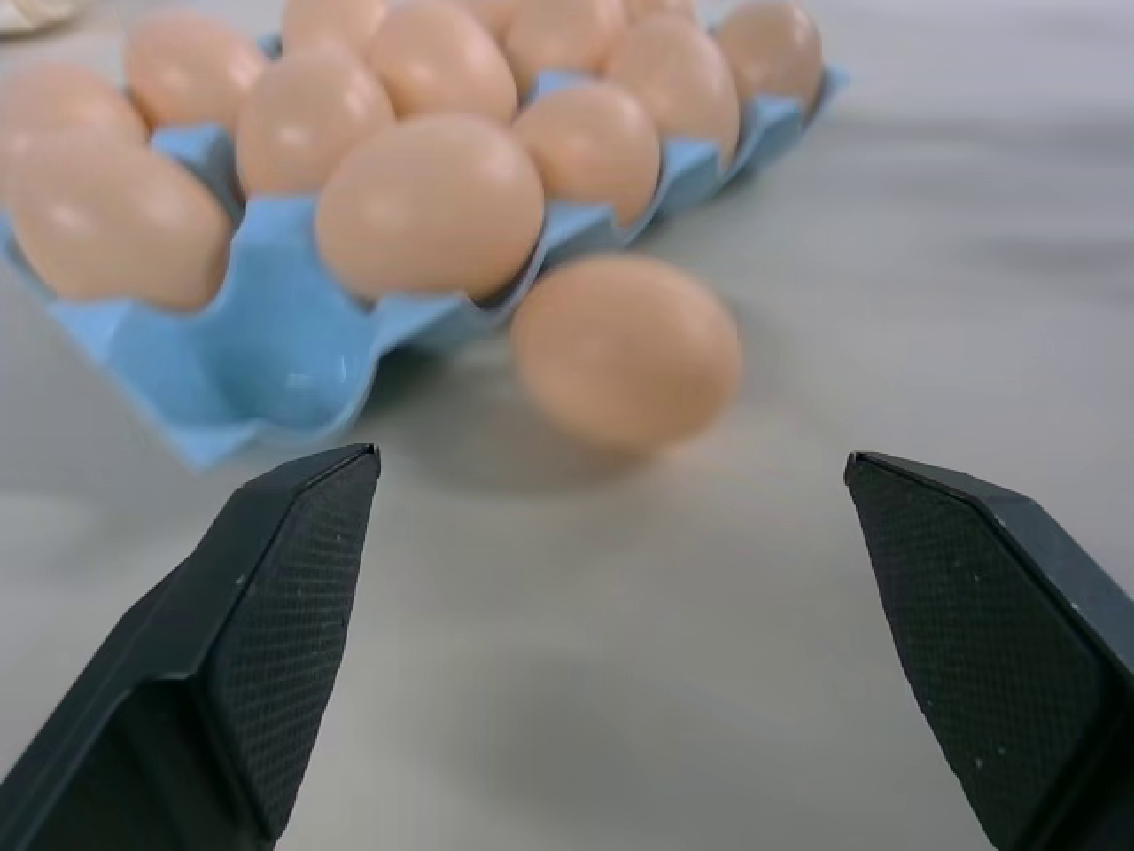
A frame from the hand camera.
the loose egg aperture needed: 0.047 m
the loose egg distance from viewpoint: 0.139 m
